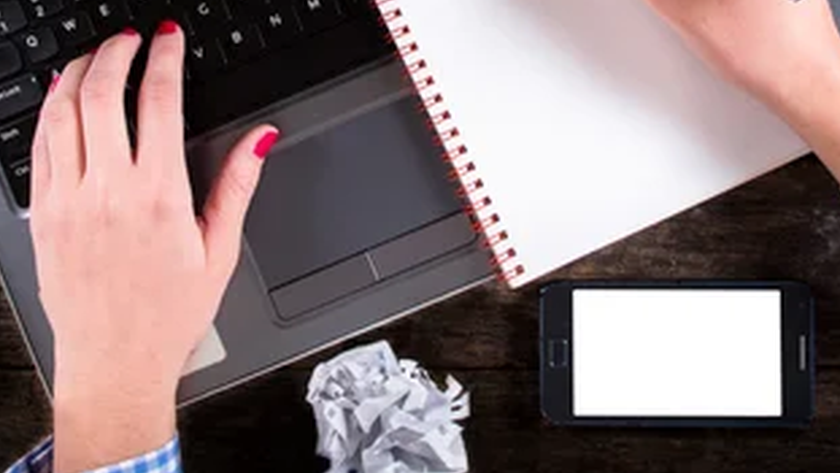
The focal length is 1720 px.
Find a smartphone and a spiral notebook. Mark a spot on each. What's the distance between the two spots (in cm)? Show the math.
Smartphone: at (676, 352), depth: about 84.0 cm
Spiral notebook: at (549, 17), depth: about 77.0 cm
Gap across the image: about 17.6 cm
Depth gap = 84.0 - 77.0 = 7.0 cm
Total distance = sqrt(gap across the image^2 + depth gap^2) = sqrt(17.6^2 + 7.0^2) = 18.9 cm
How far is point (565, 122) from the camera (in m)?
0.771
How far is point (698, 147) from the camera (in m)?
0.771
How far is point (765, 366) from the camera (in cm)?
84.0
